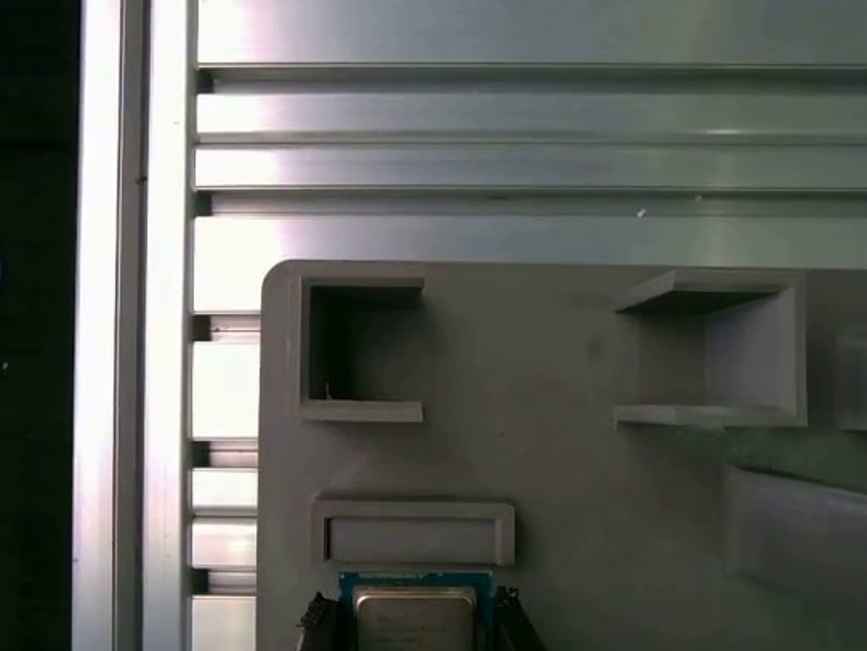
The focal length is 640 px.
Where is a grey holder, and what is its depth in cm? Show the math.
Location: (718, 358)
Endpoints: (637, 347), (803, 347)
Size in pixels = 803 − 637 = 166 px
Physical size ≈ 4.7 cm
Distance = focal length × physical size ÷ size in pixels = 640 × 4.7 ÷ 166 = 18.1 cm
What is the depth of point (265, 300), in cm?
19.6
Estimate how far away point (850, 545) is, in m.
0.14
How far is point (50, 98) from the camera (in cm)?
106.7
